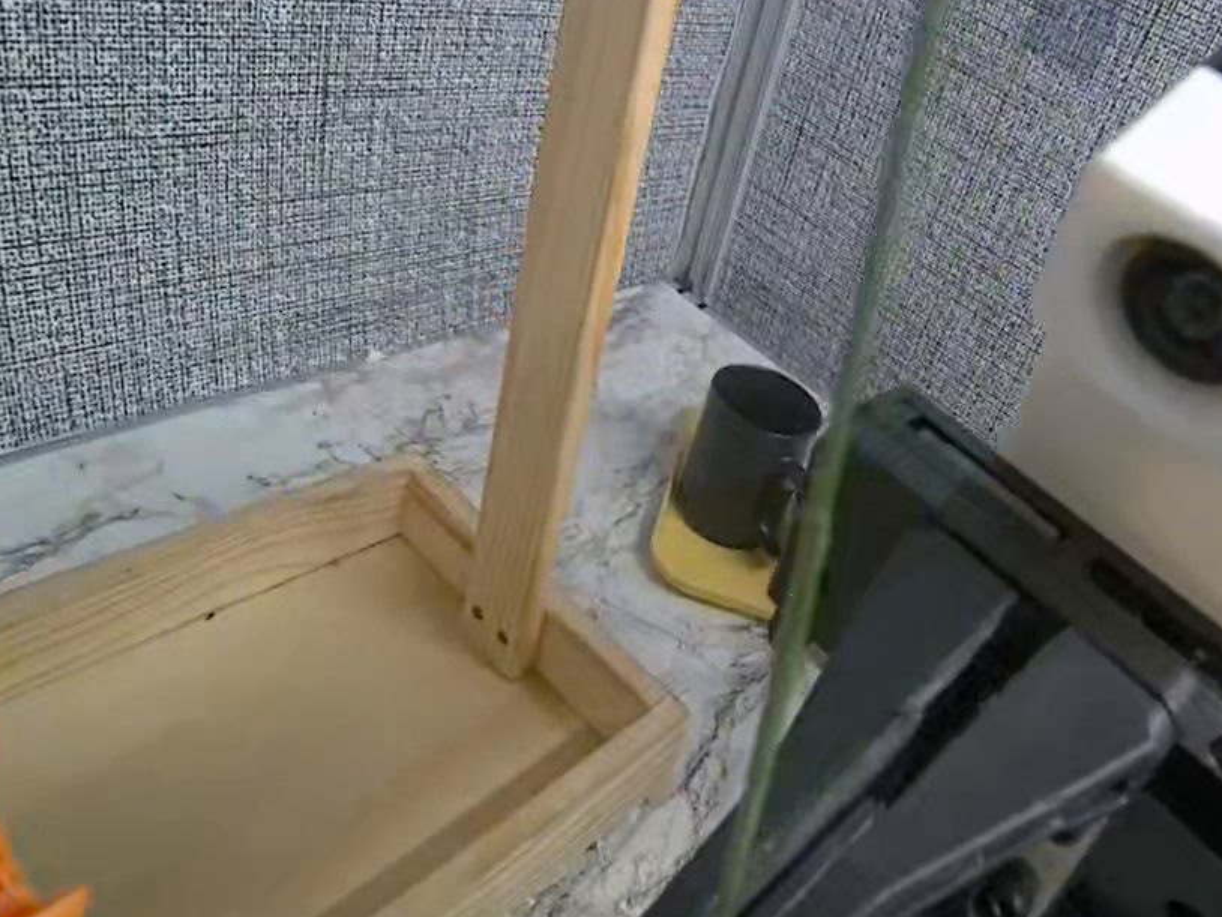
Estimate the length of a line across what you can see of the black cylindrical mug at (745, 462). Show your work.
Real span ≈ 12.0 cm
Endpoints: (720, 545), (774, 370)
Apparent span = √((774 − 720)² + (545 − 370)²) = 183 px
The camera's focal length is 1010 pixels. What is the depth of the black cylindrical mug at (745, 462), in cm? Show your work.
Distance = focal length × real span ÷ apparent span = 1010 × 12.0 ÷ 183 = 66.2 cm
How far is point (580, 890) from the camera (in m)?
0.474
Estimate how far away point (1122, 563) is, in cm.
16.4
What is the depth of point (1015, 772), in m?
0.142
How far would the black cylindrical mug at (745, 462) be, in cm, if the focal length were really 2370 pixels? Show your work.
Distance = focal length × real span ÷ apparent span = 2370 × 12.0 ÷ 183 = 155.4 cm
